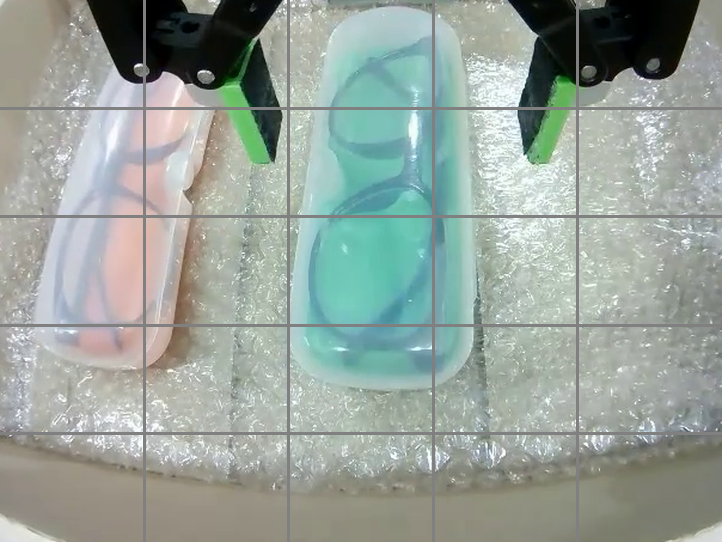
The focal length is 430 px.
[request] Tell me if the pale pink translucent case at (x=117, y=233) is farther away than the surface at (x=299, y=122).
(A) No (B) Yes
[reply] (A) No
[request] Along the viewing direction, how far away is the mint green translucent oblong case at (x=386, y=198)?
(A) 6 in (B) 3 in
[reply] (A) 6 in
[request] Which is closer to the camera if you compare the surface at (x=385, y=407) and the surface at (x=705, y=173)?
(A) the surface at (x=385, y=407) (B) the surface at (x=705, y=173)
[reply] (A) the surface at (x=385, y=407)
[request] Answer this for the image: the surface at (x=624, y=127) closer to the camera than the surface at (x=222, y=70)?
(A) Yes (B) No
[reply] (B) No
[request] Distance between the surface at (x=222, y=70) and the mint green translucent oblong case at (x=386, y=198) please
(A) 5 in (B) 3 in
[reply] (B) 3 in
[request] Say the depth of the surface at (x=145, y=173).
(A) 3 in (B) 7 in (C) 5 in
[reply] (B) 7 in
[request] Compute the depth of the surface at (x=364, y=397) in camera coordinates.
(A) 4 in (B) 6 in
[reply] (B) 6 in
